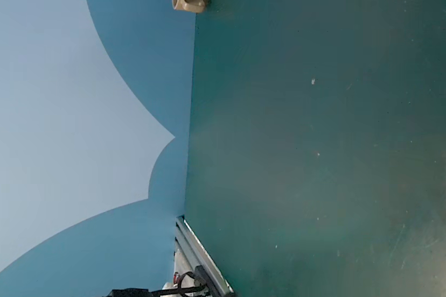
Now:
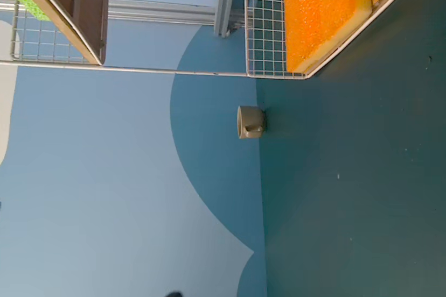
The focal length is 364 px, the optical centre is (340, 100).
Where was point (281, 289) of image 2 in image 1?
[206, 182]
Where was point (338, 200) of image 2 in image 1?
[307, 108]
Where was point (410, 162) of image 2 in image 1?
[435, 88]
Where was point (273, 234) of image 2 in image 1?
[201, 125]
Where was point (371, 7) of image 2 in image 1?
out of view
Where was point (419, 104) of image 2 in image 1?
out of view
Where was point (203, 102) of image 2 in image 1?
out of view
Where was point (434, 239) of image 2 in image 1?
out of view
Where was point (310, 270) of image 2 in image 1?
[250, 173]
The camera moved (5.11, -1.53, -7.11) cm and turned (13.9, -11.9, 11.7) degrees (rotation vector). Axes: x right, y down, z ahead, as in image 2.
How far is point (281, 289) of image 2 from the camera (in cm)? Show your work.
In image 1: (206, 182)
Lens distortion: small, but non-square pixels can throw off triangulation
Estimated depth: about 65.6 cm
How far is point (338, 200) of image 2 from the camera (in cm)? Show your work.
In image 1: (307, 108)
Lens distortion: small, but non-square pixels can throw off triangulation
Estimated depth: about 39.8 cm
